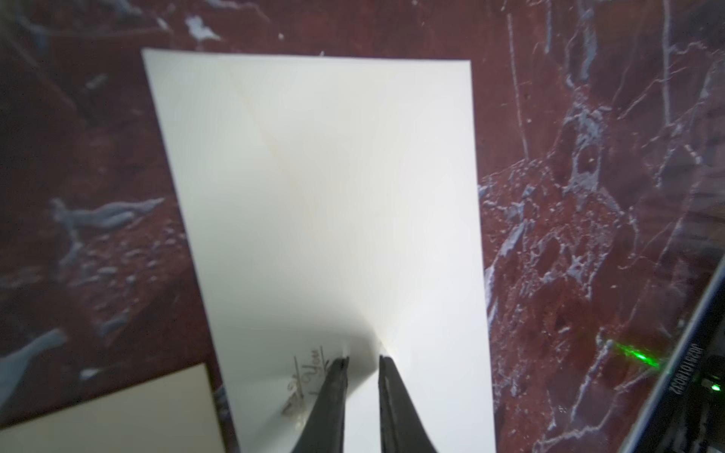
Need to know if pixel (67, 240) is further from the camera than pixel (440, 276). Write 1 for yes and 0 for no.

0

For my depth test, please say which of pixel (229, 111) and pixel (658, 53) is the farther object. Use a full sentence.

Measured from the camera, the farther of pixel (229, 111) and pixel (658, 53) is pixel (658, 53).

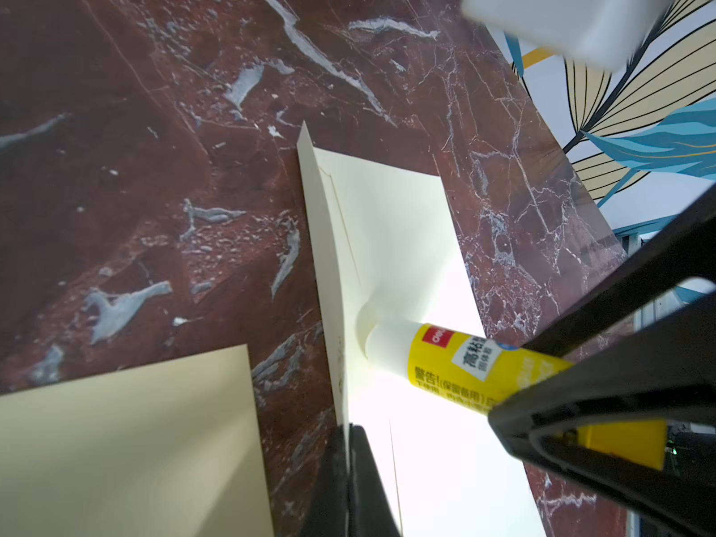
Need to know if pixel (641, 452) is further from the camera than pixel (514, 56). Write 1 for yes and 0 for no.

0

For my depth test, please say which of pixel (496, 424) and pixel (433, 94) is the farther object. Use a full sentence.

Measured from the camera, the farther of pixel (496, 424) and pixel (433, 94) is pixel (433, 94).

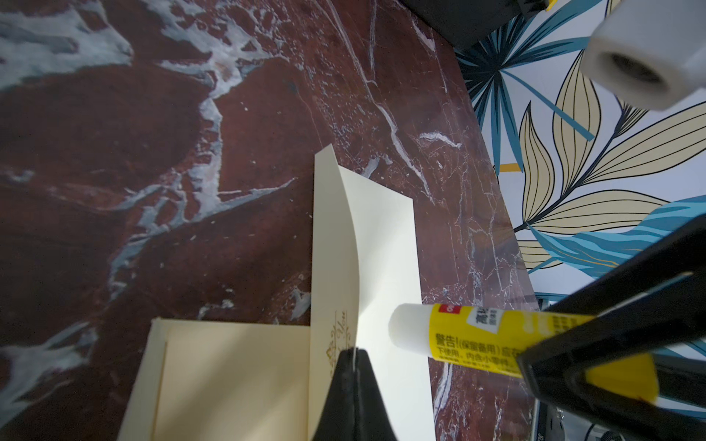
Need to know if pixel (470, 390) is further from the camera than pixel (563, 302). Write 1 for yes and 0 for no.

1

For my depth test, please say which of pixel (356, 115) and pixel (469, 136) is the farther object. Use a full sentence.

Measured from the camera, the farther of pixel (356, 115) and pixel (469, 136) is pixel (469, 136).

